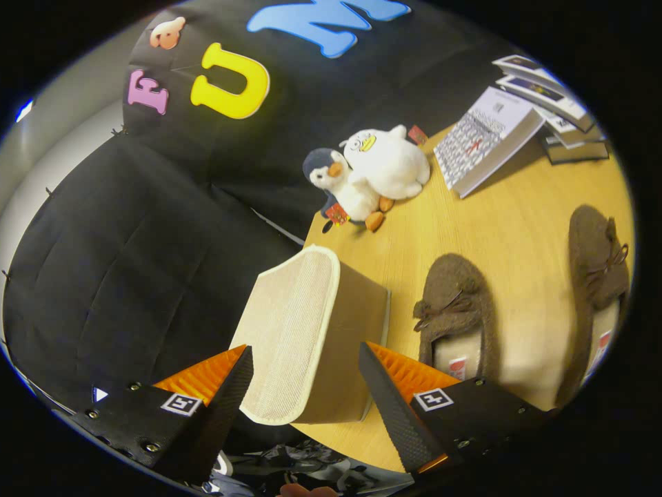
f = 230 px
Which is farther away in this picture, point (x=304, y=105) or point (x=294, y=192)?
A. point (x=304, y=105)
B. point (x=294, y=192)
B
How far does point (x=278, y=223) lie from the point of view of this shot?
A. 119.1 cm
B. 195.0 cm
A
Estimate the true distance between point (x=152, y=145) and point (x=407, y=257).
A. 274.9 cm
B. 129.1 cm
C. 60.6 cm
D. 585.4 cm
B
